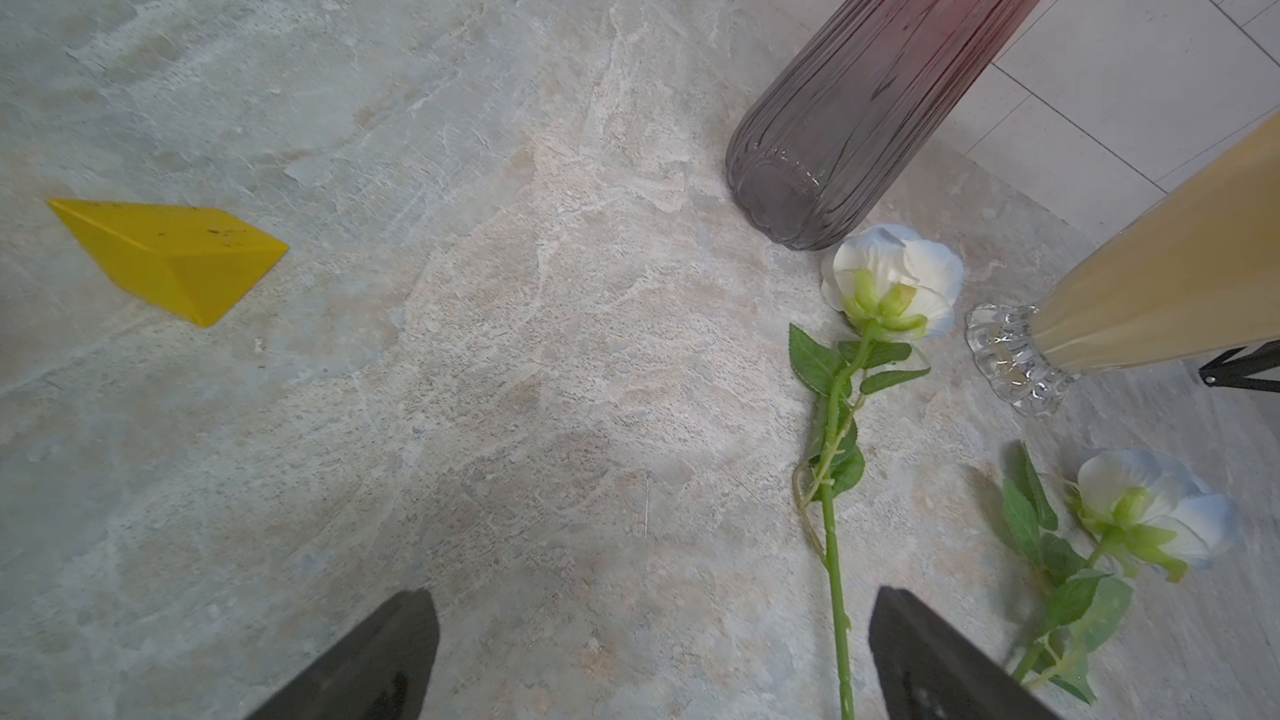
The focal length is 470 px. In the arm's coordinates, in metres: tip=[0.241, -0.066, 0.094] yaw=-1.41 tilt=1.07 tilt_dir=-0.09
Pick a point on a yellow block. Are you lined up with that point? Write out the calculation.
Yellow block: at (175, 256)
Spot straight below the gripper: (550, 620)
Gap right in the picture ≈ -0.127 m
Gap up in the picture ≈ 0.083 m
Picture right, in the arm's axes = (cos(yaw), sin(yaw)) = (cos(-1.41), sin(-1.41)) = (0.160, -0.987)
Picture up, in the arm's axes = (-sin(yaw), cos(yaw)) = (0.987, 0.160)
Move = gap right × picture right + gap up × picture up = -0.127 × (0.160, -0.987) + 0.083 × (0.987, 0.160) = (0.062, 0.139) m
Target = tip + move = (0.241, -0.066) + (0.062, 0.139) = (0.303, 0.073) m
Distance to move = √(0.062² + 0.139²) = 0.152 m
Lined up (within 0.02 m)? 0.152 ≥ 0.02, so no
